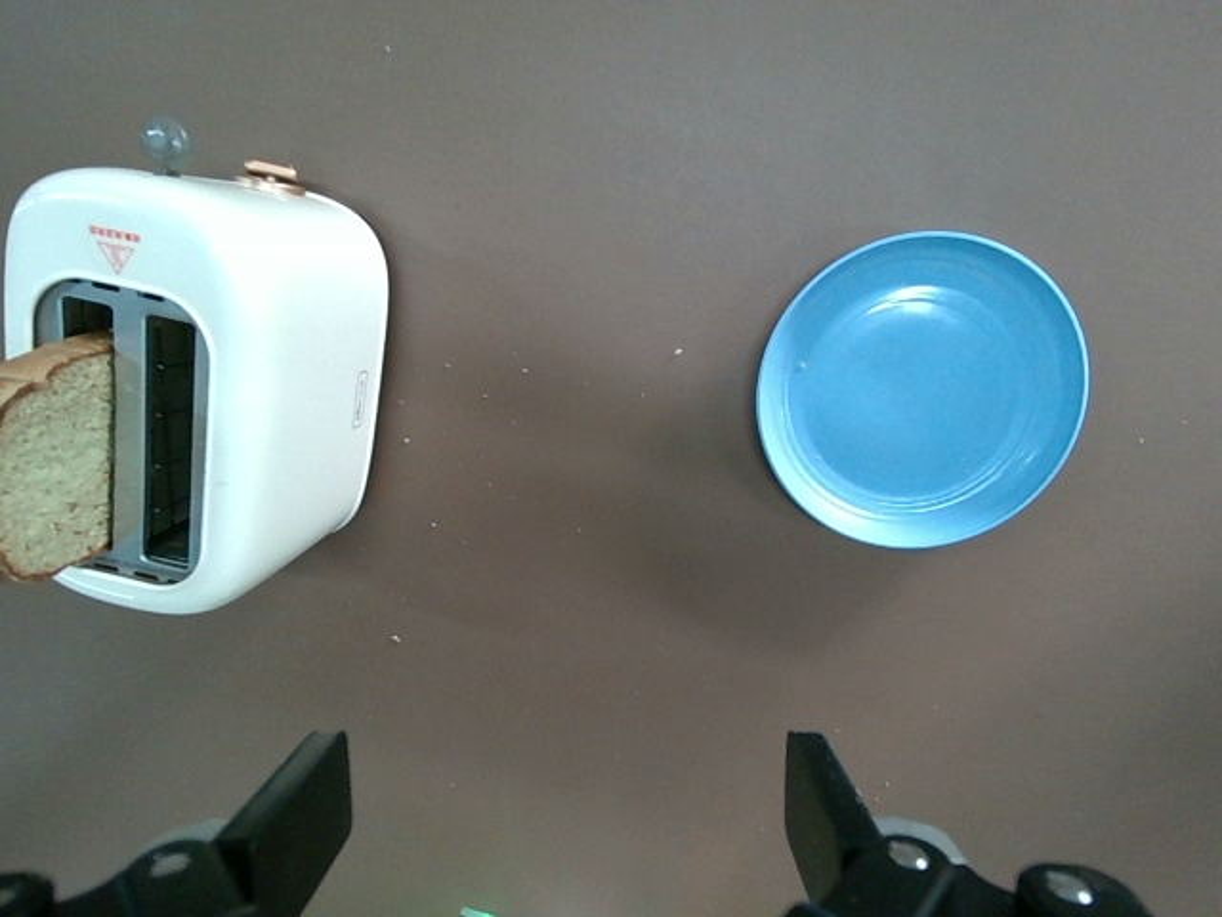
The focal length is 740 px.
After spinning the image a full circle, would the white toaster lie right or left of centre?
left
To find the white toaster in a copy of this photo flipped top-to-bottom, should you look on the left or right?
left
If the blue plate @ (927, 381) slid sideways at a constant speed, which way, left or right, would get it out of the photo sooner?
right
